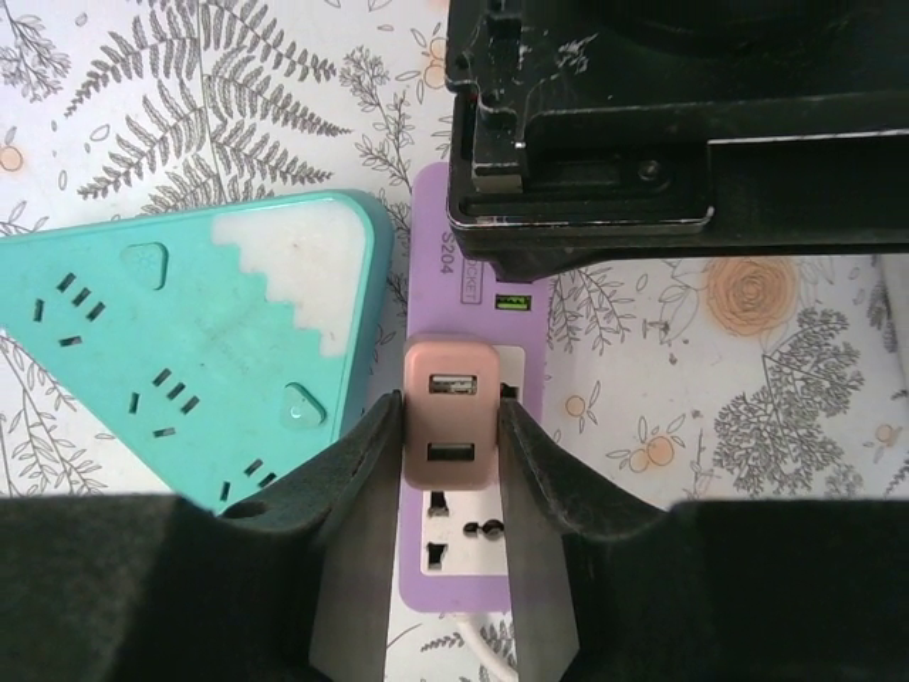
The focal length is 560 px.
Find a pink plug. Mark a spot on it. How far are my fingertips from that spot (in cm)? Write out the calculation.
Where the fingertips would meet: at (450, 410), depth ~ 14.9 cm
Pink plug: at (450, 382), depth ~ 14.5 cm
Forward = object depth - fingertip depth = 14.5 - 14.9 = -0.4 cm
Right of the fingertips ~ 0.0 cm
Down from the fingertips ~ -0.8 cm
Distance = sqrt(forward**2 + right**2 + down**2) = sqrt((-0.4)**2 + 0.0**2 + (-0.8)**2) = 0.9 cm
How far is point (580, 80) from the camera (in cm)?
9.4
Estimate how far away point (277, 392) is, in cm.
18.0
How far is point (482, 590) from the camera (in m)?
0.187
